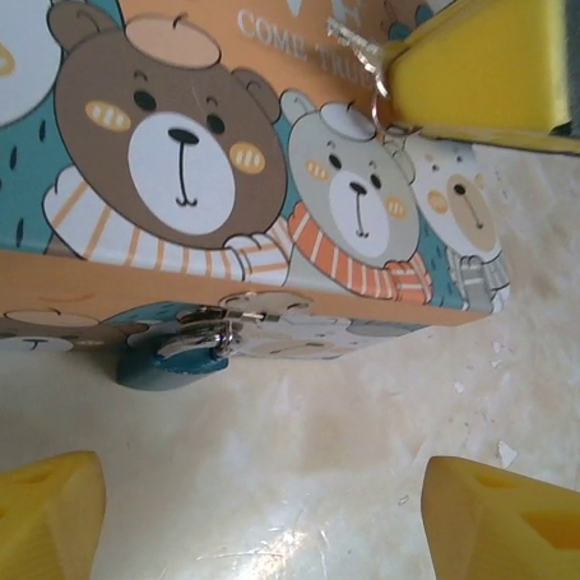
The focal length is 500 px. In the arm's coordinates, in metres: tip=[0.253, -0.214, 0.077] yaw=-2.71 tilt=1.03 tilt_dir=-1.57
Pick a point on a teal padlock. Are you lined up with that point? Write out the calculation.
Teal padlock: pixel (172, 357)
Where the gripper would land if it went straight down: (132, 496)
Gap right in the picture ≈ -0.005 m (measured parallel to the ground, though from here the point appears right of the landing spot)
Gap up in the picture ≈ 0.031 m
Picture right, in the arm's axes = (cos(yaw), sin(yaw)) = (cos(-2.71), sin(-2.71)) = (-0.908, -0.418)
Picture up, in the arm's axes = (-sin(yaw), cos(yaw)) = (0.418, -0.908)
Move = gap right × picture right + gap up × picture up = -0.005 × (-0.908, -0.418) + 0.031 × (0.418, -0.908) = (0.017, -0.026) m
Goal = tip + move = (0.253, -0.214) + (0.017, -0.026) = (0.270, -0.240) m
Distance to move = √(0.017² + (-0.026)²) = 0.031 m
Lined up (within 0.02 m)? 0.031 ≥ 0.02, so no
